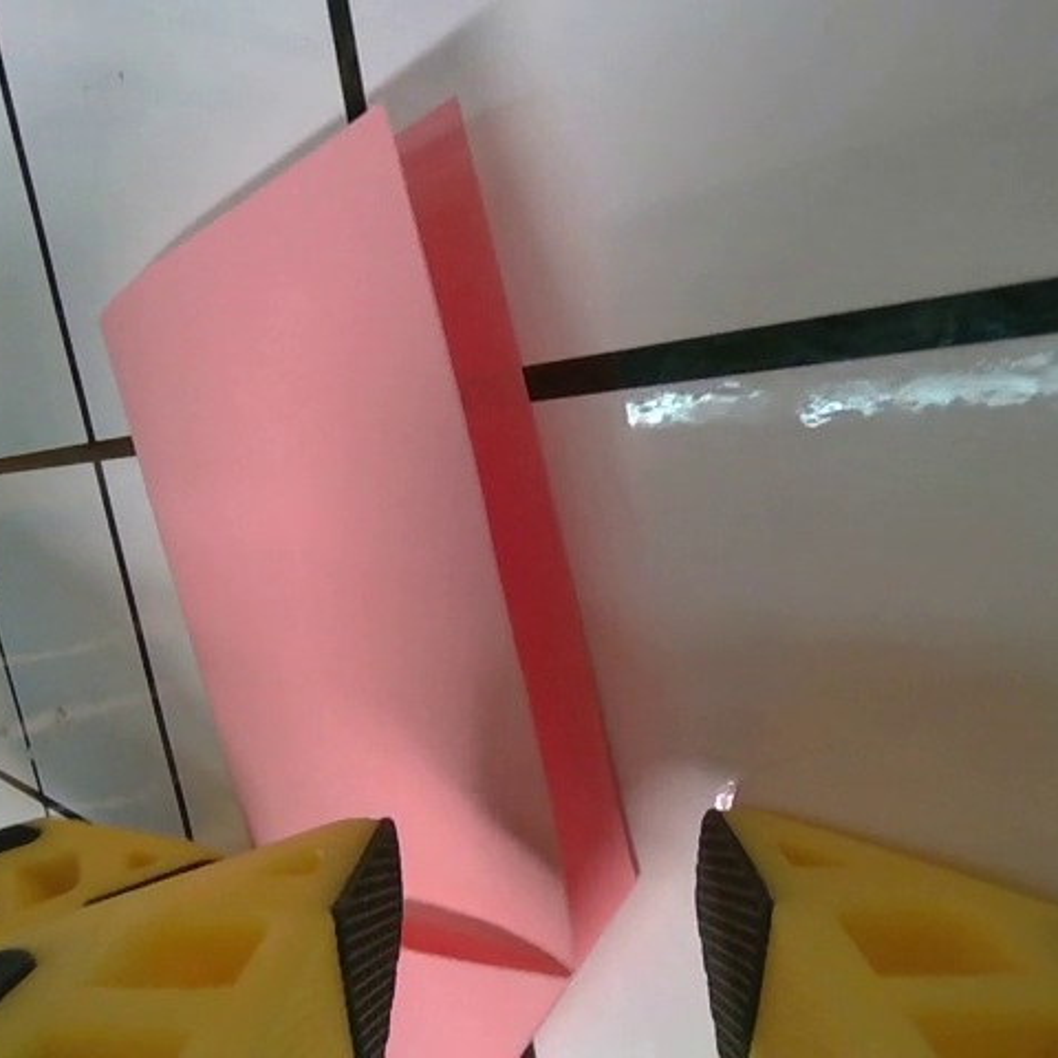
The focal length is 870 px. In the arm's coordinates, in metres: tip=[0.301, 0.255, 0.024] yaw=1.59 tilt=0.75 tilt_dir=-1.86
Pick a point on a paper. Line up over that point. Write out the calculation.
Paper: at (307, 439)
Spot straight below the gripper: (617, 812)
Error right in the picture ≈ -0.048 m
Error up in the picture ≈ 0.041 m
Picture right, in the arm's axes = (cos(yaw), sin(yaw)) = (cos(1.59), sin(1.59)) = (-0.019, 1.000)
Picture up, in the arm's axes = (-sin(yaw), cos(yaw)) = (-1.000, -0.019)
Move = error right × picture right + error up × picture up = -0.048 × (-0.019, 1.000) + 0.041 × (-1.000, -0.019) = (-0.040, -0.049) m
Target = tip + move = (0.301, 0.255) + (-0.040, -0.049) = (0.261, 0.206) m
Distance to move = √((-0.040)² + (-0.049)²) = 0.063 m
Lined up before moving (within 0.02 m)? 0.063 ≥ 0.02, so no
